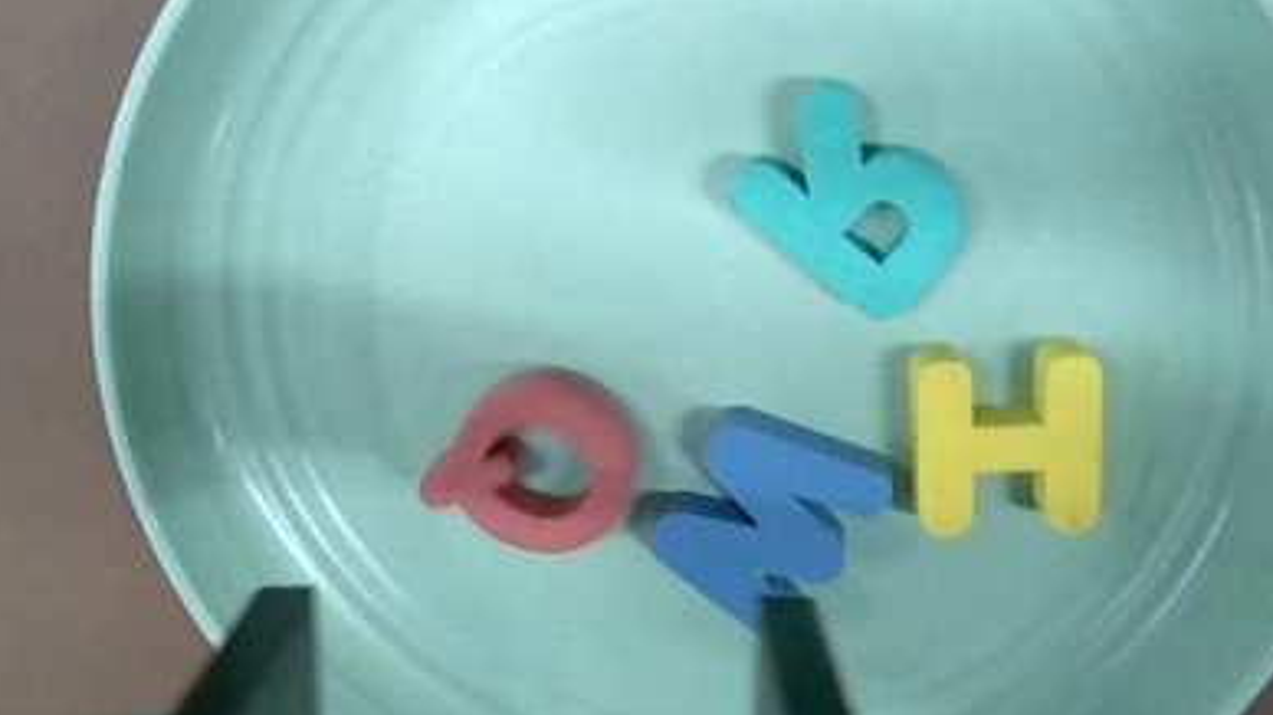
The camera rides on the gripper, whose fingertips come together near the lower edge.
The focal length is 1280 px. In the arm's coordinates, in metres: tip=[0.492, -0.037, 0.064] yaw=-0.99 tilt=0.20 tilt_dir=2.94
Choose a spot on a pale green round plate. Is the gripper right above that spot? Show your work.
Pale green round plate: at (454, 93)
Where the gripper would land: (605, 489)
Gap right in the image: about -0.024 m
Gap up in the image: about 0.069 m
Image right, in the arm's axes = (cos(yaw), sin(yaw)) = (cos(-0.99), sin(-0.99)) = (0.549, -0.836)
Image up, in the arm's axes = (-sin(yaw), cos(yaw)) = (0.836, 0.549)
Move = gap right * image right + gap up * image up = -0.024 * (0.549, -0.836) + 0.069 * (0.836, 0.549) = (0.045, 0.058) m
Goal = tip + move = (0.492, -0.037) + (0.045, 0.058) = (0.537, 0.021) m
Distance to move = sqrt(0.045^2 + 0.058^2) = 0.073 m
Lined up (within 0.02 m)? 0.073 >= 0.02, so no
